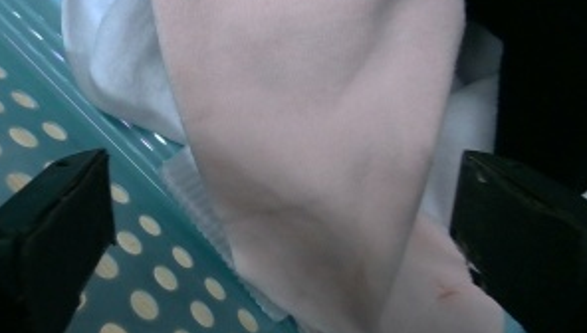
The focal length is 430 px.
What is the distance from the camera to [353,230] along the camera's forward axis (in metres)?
0.12

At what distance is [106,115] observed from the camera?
153mm

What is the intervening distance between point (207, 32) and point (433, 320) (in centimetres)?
10.2

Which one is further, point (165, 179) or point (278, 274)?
point (165, 179)

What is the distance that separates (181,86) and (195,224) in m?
0.06

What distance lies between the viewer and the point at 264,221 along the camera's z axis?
117 mm

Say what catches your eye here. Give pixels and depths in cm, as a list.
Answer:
- pale pink sock [312, 106]: 11.1 cm

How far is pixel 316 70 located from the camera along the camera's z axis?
0.11 m

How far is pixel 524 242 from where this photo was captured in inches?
3.04

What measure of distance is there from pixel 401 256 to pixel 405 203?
0.047 feet

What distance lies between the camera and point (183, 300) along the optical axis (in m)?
0.12

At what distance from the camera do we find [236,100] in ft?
0.35

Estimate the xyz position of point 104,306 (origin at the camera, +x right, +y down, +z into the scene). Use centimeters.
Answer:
(-4.5, 3.4, 10.0)

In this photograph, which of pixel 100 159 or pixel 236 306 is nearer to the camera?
pixel 100 159

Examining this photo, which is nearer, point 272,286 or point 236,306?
point 272,286

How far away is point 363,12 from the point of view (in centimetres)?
10.4

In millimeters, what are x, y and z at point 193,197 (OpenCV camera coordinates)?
(-34, 10, 145)

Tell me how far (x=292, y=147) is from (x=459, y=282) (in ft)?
0.21
